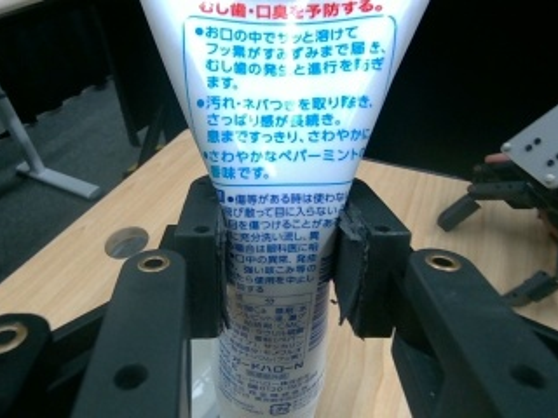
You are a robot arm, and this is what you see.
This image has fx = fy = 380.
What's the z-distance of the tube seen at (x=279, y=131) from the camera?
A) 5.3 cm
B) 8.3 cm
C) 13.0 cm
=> B
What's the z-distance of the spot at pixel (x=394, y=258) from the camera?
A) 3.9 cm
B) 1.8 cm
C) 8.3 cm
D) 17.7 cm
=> C
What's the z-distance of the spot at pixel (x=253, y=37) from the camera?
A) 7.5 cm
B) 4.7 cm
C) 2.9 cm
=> A
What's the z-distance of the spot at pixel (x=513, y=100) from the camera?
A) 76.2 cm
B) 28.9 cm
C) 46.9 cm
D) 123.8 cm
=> C
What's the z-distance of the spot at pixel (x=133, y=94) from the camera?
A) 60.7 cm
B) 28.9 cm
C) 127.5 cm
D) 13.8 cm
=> C
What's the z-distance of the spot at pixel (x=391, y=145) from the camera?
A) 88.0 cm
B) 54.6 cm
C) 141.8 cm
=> B
